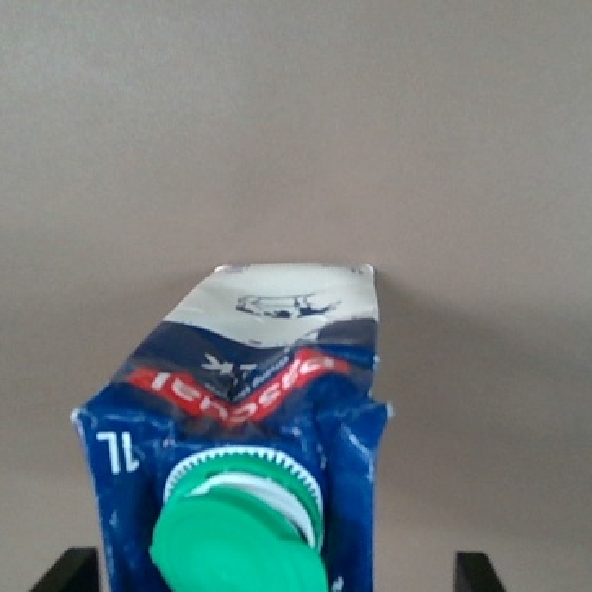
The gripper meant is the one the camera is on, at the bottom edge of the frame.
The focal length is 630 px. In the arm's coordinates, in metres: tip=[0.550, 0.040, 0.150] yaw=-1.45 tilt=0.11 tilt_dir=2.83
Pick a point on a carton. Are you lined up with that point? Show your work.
Carton: at (248, 436)
Where the gripper would land: (283, 569)
Gap right in the picture ≈ -0.003 m
Gap up in the picture ≈ 0.049 m
Picture right, in the arm's axes = (cos(yaw), sin(yaw)) = (cos(-1.45), sin(-1.45)) = (0.121, -0.993)
Picture up, in the arm's axes = (-sin(yaw), cos(yaw)) = (0.993, 0.121)
Move = gap right · picture right + gap up · picture up = -0.003 · (0.121, -0.993) + 0.049 · (0.993, 0.121) = (0.048, 0.009) m
New position = tip + move = (0.550, 0.040) + (0.048, 0.009) = (0.598, 0.049) m
Length of the move = √(0.048² + 0.009²) = 0.049 m
Lined up (within 0.02 m)? 0.049 ≥ 0.02, so no
